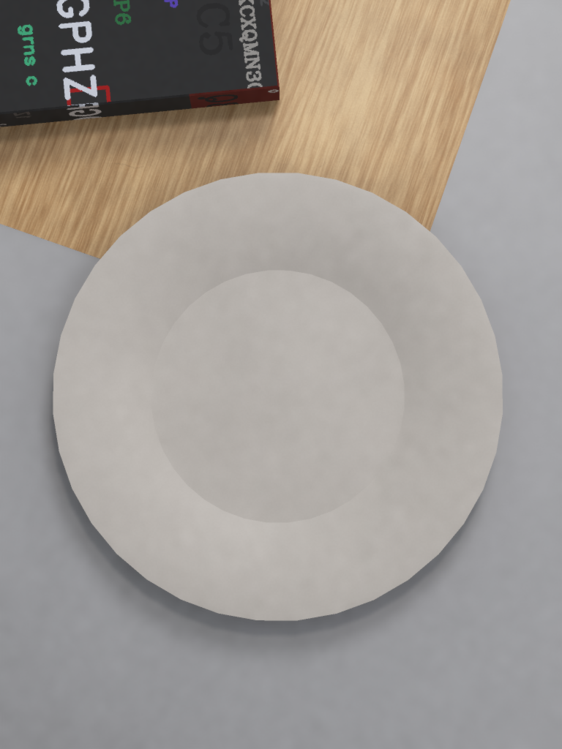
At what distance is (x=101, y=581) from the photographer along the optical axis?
0.744 metres

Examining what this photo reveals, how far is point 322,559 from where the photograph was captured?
73.5 centimetres

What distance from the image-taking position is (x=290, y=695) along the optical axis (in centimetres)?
73.9

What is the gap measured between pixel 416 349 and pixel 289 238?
79mm

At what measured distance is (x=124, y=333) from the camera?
0.745m

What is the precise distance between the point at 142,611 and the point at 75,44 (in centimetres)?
26.6

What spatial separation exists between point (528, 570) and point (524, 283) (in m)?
0.135

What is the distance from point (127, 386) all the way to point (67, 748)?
0.169 meters

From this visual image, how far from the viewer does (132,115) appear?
0.766 metres

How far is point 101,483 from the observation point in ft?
2.414

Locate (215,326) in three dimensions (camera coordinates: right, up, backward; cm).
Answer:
(-3.1, 2.3, -75.2)

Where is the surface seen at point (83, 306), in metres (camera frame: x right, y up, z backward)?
(-0.092, 0.031, -0.742)

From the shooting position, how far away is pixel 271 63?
0.744 metres

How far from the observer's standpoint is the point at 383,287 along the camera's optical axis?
74.9cm
